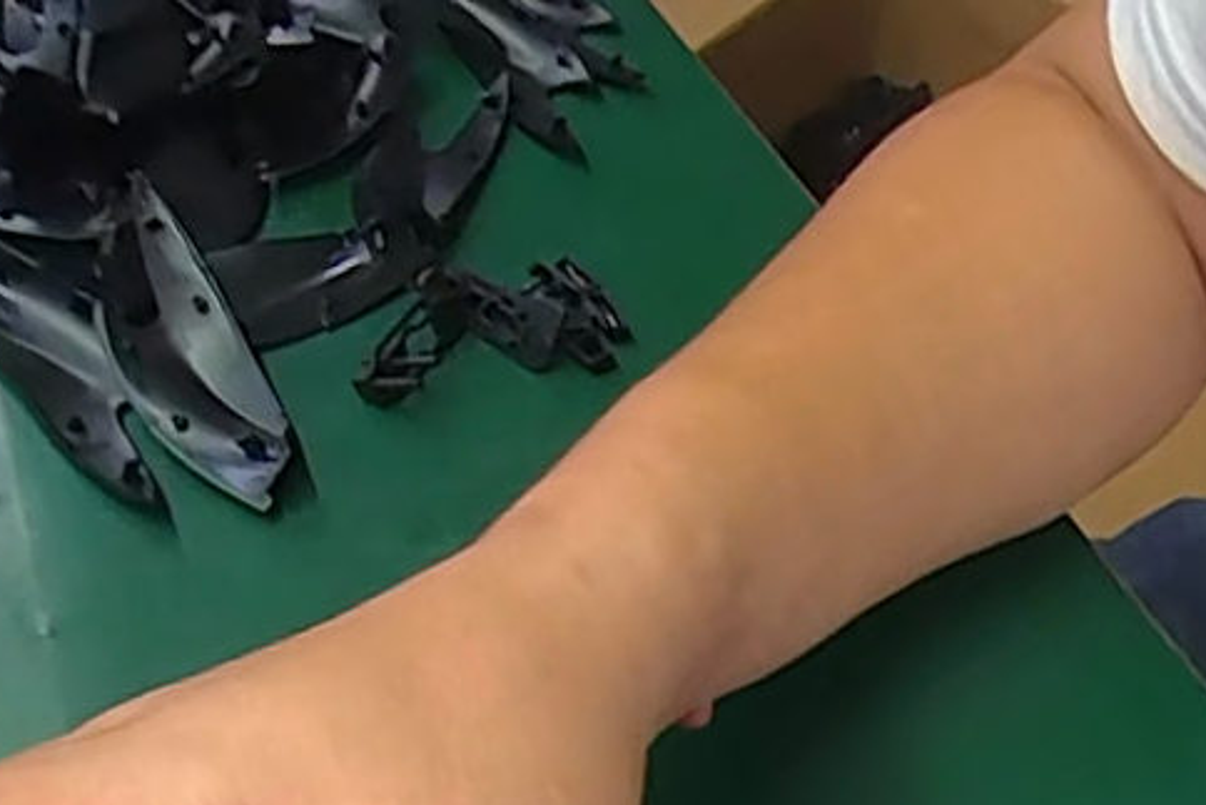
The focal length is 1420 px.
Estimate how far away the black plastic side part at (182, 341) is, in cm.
36.6
